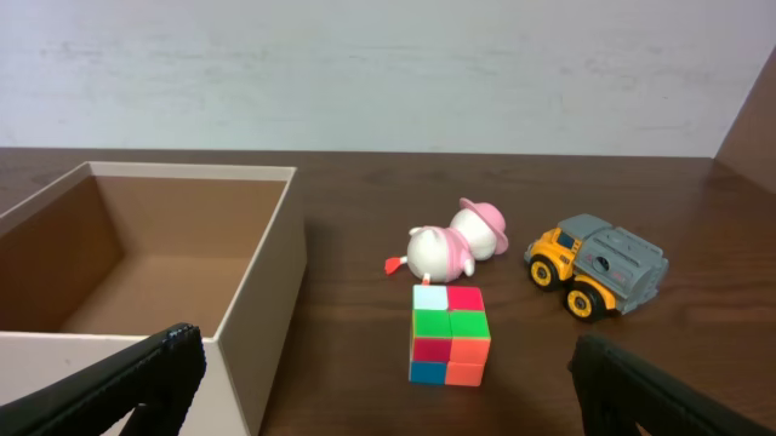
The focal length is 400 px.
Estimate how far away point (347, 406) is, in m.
0.262
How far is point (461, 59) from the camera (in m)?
0.535
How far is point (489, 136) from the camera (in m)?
0.599
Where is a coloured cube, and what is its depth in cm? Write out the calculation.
Position in the image: (451, 332)
Endpoints: (449, 384), (452, 286)
Span in pixels = sqrt((452 - 449)^2 + (384 - 286)^2) = 98 px
Real span: about 6.8 cm
Distance = focal length * real span / span in pixels = 400 * 6.8 / 98 = 27.8 cm
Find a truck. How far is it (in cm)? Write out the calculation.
Position in the image: (588, 256)
Endpoints: (571, 313), (613, 228)
Span in pixels = sqrt((613 - 571)^2 + (313 - 228)^2) = 95 px
Real span: about 7.8 cm
Distance = focal length * real span / span in pixels = 400 * 7.8 / 95 = 32.8 cm
